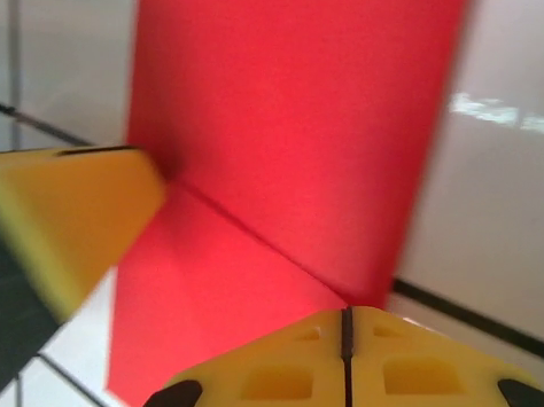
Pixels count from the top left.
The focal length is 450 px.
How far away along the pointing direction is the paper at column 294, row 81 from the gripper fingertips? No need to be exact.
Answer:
approximately 36 mm
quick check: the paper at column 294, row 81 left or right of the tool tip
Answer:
left
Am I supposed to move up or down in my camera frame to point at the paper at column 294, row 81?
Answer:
up
